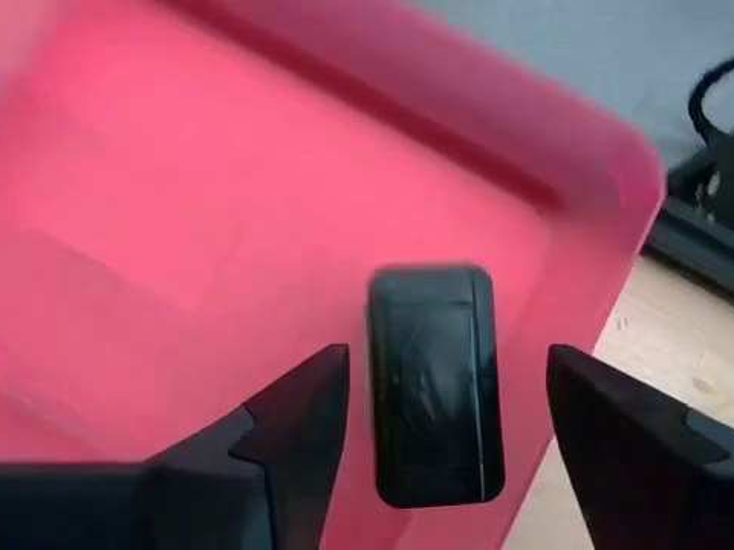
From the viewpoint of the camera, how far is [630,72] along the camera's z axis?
1100 millimetres

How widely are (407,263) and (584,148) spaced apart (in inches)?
3.16

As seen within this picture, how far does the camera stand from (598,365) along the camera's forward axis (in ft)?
0.295

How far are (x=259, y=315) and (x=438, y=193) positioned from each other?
0.089m

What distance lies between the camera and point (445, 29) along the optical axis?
154 millimetres

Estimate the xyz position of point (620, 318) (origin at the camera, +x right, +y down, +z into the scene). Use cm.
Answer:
(10.8, 1.9, 20.5)

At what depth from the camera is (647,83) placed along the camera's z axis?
1.094 metres

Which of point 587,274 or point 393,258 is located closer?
point 587,274

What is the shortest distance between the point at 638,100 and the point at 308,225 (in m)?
1.153

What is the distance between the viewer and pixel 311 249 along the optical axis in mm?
206

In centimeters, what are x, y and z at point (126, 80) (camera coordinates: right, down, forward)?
(-10.1, -8.2, 21.6)

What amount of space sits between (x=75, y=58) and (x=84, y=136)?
3.5 centimetres

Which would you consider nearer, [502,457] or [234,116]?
[502,457]

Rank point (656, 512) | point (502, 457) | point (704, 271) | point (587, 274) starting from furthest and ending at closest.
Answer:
point (704, 271) → point (587, 274) → point (502, 457) → point (656, 512)

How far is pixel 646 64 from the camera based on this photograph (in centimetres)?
110.3

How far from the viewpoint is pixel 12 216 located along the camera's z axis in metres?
0.209

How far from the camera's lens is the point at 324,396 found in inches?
3.23

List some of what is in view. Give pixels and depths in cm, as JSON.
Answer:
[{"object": "dark box", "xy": [431, 381], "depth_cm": 11.5}, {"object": "pink tray", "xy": [139, 262], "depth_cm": 20.6}]
